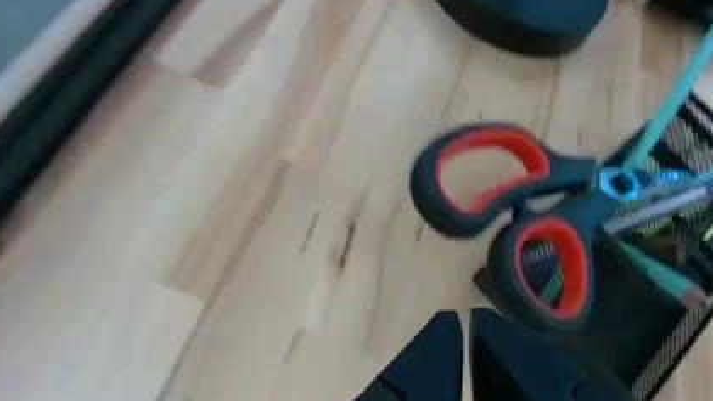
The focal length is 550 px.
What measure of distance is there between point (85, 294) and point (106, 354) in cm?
2.9

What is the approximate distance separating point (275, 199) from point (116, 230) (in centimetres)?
7.6

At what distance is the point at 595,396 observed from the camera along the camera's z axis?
0.210 feet

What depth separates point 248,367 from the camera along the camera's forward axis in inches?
9.88

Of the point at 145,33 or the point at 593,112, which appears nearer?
the point at 145,33

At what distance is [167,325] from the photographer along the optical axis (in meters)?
0.253

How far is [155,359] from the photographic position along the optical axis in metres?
0.245

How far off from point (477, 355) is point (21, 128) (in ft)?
0.846

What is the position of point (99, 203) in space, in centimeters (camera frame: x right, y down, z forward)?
(-12.0, 0.2, 27.4)

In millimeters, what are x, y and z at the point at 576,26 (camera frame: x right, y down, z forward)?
(161, -127, 394)

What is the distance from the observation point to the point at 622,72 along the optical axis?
41.9 centimetres

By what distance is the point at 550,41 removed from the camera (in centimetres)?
39.2

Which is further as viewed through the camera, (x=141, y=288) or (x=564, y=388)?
(x=141, y=288)

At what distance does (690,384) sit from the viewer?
29.6cm

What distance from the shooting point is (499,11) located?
15.03 inches

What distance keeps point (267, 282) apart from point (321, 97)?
12.1cm

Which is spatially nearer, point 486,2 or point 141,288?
point 141,288
